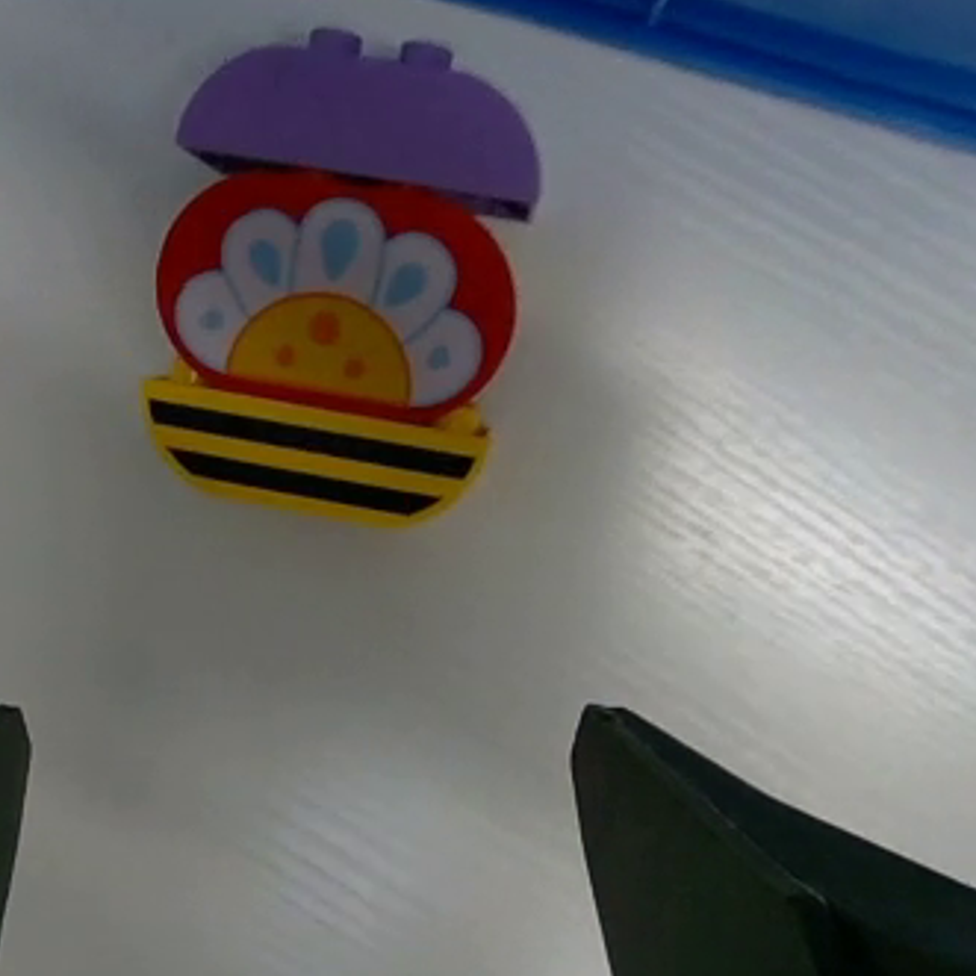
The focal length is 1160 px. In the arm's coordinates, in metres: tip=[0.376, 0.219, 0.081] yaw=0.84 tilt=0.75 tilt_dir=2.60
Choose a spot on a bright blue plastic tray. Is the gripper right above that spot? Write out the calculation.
Bright blue plastic tray: pixel (909, 16)
Spot straight below the gripper: (379, 608)
Error right in the image: about 0.082 m
Error up in the image: about 0.097 m
Image right, in the arm's axes = (cos(yaw), sin(yaw)) = (cos(0.84), sin(0.84)) = (0.667, 0.745)
Image up, in the arm's axes = (-sin(yaw), cos(yaw)) = (-0.745, 0.667)
Move = error right * image right + error up * image up = 0.082 * (0.667, 0.745) + 0.097 * (-0.745, 0.667) = (-0.018, 0.126) m
New position = tip + move = (0.376, 0.219) + (-0.018, 0.126) = (0.358, 0.345) m
Distance to move = sqrt((-0.018)^2 + 0.126^2) = 0.127 m
Lined up (within 0.02 m)? 0.127 >= 0.02, so no
